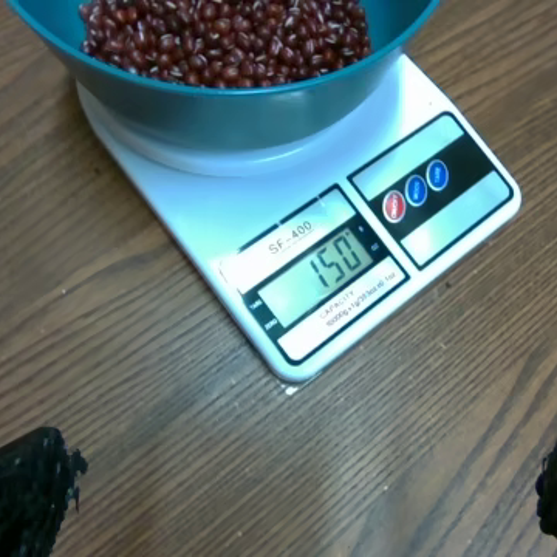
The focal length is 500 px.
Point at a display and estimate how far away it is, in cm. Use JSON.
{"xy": [338, 260], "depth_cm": 22.6}
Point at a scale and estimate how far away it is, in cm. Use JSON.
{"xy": [321, 225], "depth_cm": 22.8}
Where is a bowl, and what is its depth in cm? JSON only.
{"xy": [197, 116], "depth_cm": 16.4}
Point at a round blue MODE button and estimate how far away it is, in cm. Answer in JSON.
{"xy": [437, 175], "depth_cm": 24.4}
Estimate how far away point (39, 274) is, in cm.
22.8
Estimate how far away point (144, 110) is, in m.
0.170
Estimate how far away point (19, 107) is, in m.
0.254
